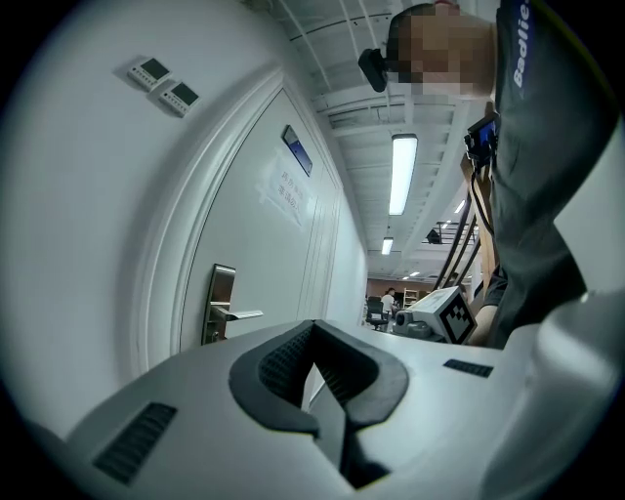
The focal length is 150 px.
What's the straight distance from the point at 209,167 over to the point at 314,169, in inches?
It's about 28.1 in.
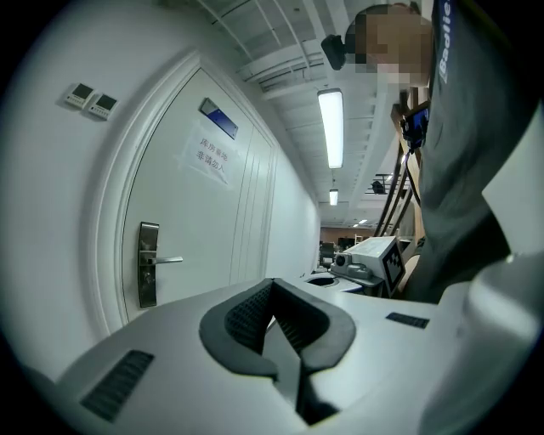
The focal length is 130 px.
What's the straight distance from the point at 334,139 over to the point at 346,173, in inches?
It's about 62.3 in.
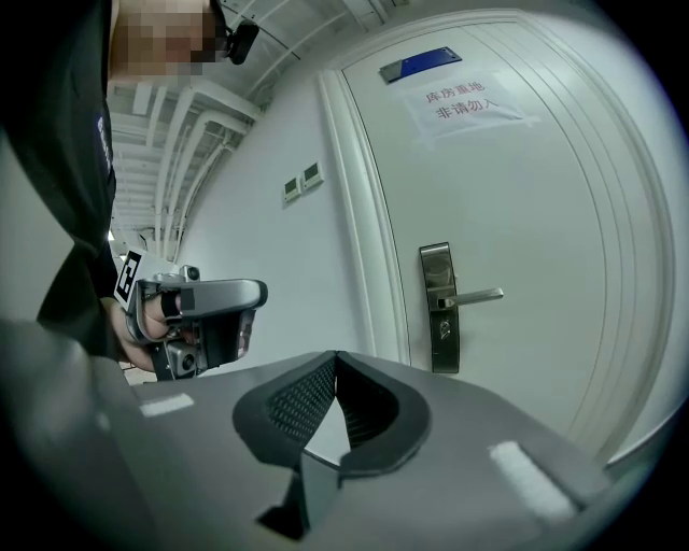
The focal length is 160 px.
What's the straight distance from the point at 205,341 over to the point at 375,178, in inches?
It's about 20.0 in.
